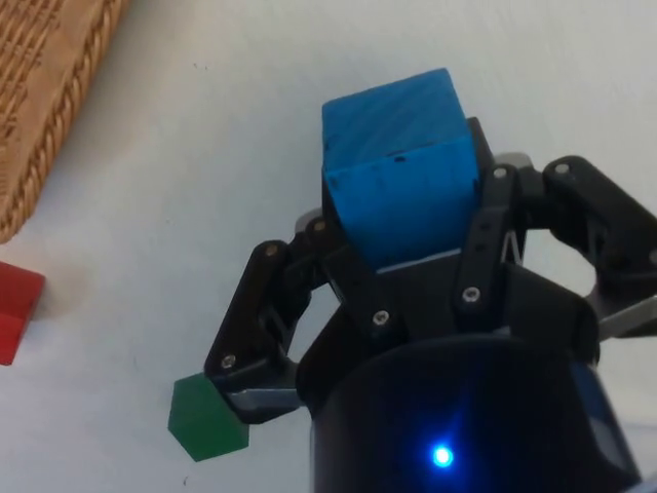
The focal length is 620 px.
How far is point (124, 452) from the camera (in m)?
0.59
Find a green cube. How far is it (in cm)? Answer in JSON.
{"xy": [208, 430], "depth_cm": 50.0}
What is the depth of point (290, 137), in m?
0.41
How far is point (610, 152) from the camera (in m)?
0.43
